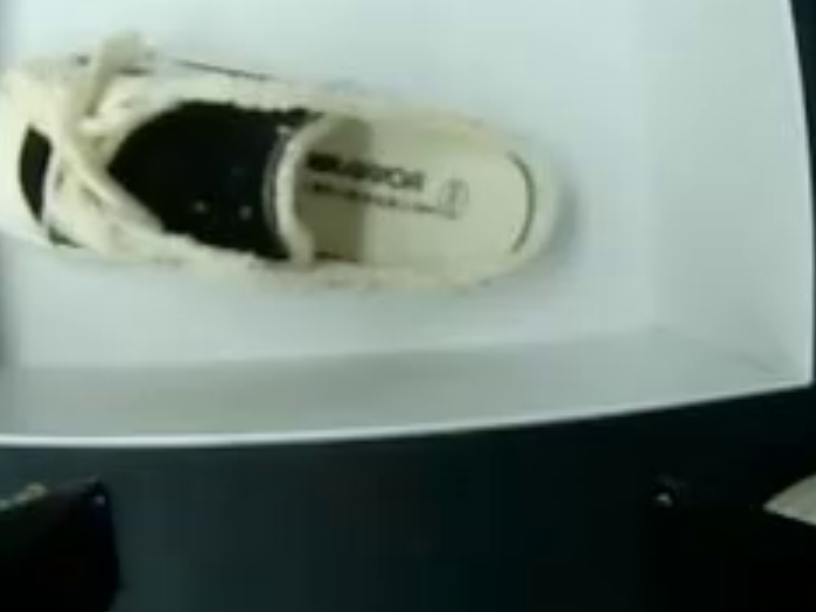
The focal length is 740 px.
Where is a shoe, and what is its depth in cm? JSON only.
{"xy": [120, 152], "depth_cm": 27.7}
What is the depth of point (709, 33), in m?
0.262
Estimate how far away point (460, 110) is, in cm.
34.3
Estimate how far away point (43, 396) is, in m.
0.263
